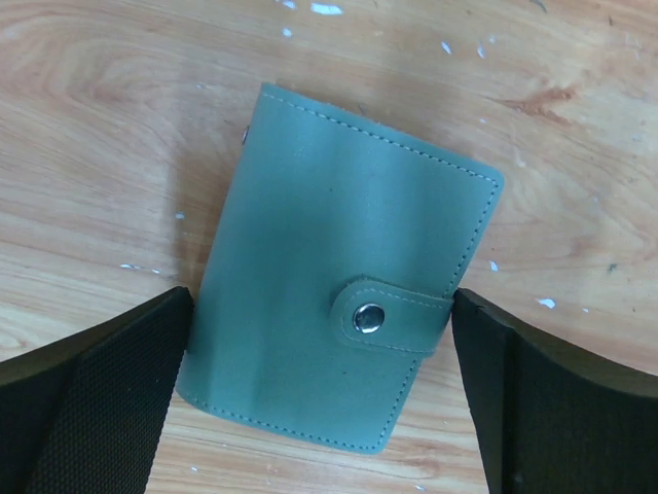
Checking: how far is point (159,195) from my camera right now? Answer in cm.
About 14.4 cm.
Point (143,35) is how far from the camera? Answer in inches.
Point (143,35) sits about 5.1 in away.
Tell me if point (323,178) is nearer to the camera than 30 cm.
yes
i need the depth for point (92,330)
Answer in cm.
It's 10.7 cm away.
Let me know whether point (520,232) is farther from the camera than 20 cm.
no
